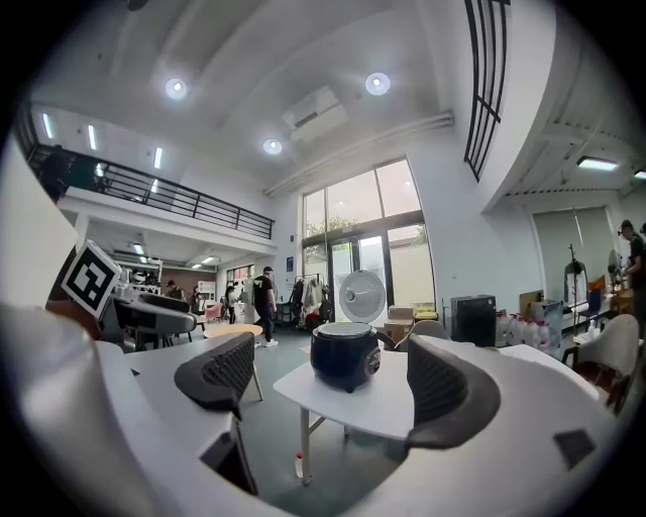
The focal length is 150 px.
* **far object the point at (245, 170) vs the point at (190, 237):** the point at (245, 170)
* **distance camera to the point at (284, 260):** 5.5 m
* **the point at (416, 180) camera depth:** 3.3 m
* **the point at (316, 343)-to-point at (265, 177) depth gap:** 4.8 m
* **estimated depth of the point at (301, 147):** 4.4 m
